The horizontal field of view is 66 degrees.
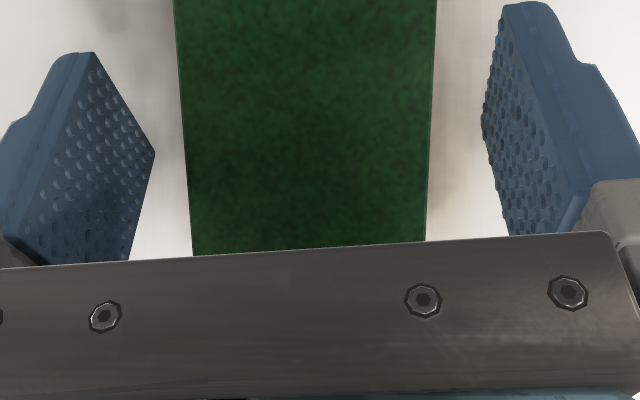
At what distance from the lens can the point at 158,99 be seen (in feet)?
0.523

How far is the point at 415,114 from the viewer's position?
123 millimetres

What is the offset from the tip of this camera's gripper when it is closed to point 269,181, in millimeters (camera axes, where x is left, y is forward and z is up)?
(9, 2, -24)

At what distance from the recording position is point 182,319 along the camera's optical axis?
0.217 ft

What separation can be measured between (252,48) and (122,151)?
0.043 meters

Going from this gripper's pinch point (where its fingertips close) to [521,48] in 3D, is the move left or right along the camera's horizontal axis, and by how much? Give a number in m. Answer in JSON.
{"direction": "right", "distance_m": 0.045}

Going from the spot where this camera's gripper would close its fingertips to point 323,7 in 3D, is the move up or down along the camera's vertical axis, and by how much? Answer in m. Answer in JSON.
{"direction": "up", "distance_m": 0.018}

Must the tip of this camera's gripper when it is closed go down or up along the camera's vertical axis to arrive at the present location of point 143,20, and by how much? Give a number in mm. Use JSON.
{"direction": "up", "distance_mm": 27}

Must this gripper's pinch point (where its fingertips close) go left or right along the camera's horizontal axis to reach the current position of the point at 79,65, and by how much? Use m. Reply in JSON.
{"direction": "left", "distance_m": 0.051}

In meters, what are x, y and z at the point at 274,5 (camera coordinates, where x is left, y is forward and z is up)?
(0.011, 0.119, 0.047)

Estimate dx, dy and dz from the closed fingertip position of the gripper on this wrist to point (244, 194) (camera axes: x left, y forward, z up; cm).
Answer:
(1.6, 0.4, -2.7)

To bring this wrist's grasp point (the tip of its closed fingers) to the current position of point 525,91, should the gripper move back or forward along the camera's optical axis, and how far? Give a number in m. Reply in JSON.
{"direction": "back", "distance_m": 0.031}

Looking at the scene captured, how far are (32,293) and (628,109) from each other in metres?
0.161

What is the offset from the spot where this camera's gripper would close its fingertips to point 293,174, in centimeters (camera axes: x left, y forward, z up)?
(0.2, 0.1, -2.2)

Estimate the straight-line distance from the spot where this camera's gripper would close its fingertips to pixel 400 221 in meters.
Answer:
0.043

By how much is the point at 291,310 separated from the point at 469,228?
0.111m

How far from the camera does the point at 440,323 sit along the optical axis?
2.41 inches

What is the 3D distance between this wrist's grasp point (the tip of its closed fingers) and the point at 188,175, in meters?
0.038

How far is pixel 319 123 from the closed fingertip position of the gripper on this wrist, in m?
0.011

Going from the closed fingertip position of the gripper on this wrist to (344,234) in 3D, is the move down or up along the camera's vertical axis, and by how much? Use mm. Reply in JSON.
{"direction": "down", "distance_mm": 38}
